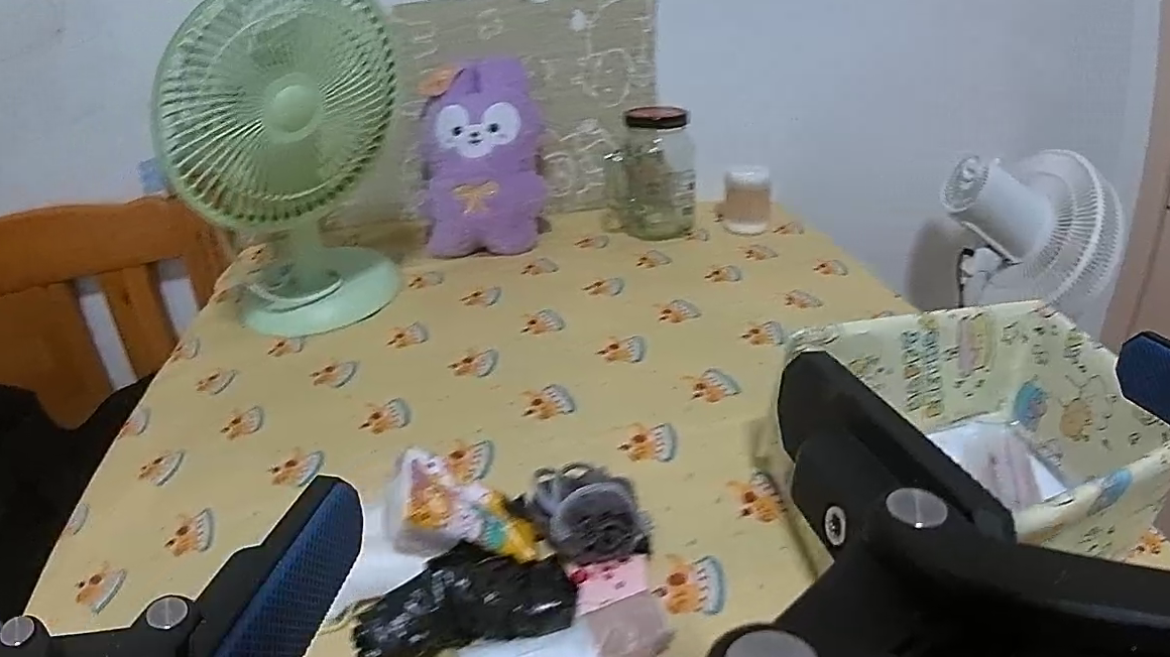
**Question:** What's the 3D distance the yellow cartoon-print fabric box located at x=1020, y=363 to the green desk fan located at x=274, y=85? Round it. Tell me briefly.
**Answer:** Best guess: 22 inches.

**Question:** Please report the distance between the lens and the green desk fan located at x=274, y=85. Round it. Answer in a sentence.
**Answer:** The green desk fan located at x=274, y=85 sits about 15 inches away.

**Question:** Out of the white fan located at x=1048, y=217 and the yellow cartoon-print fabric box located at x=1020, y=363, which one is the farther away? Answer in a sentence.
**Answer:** The white fan sits farther back.

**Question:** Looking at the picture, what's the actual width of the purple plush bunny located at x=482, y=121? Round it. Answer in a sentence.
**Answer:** I'd put it at 5 inches.

